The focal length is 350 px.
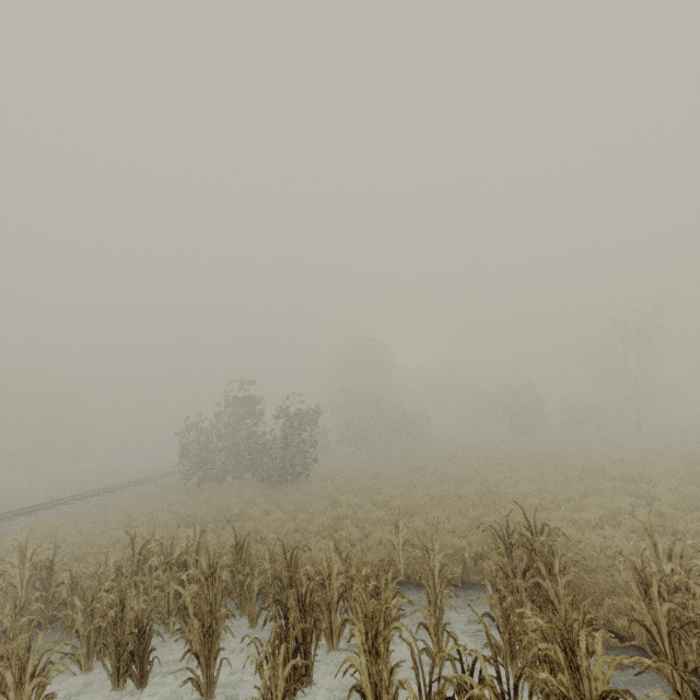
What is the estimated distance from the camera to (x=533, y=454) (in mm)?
24625

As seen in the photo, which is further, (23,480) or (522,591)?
(23,480)

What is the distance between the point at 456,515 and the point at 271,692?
344 inches

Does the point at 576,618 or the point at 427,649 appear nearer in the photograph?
the point at 576,618

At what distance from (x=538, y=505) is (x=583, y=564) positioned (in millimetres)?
5276

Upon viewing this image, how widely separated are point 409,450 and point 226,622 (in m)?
30.5

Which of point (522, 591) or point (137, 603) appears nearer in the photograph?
point (522, 591)

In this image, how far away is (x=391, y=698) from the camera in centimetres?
387

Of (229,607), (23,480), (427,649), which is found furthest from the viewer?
(23,480)

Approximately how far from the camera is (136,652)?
18.2 feet

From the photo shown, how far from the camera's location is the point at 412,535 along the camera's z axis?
32.5 feet

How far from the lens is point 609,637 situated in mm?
5613

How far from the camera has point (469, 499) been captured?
1394 centimetres

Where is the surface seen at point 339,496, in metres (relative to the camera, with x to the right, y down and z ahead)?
(-0.49, 6.85, 16.42)

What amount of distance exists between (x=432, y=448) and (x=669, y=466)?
21.6 meters

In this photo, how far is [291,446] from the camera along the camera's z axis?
20.8 m

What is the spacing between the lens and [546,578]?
217 inches

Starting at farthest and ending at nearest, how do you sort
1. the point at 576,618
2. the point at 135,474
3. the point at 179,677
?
the point at 135,474
the point at 179,677
the point at 576,618

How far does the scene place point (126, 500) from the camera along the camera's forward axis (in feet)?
70.3
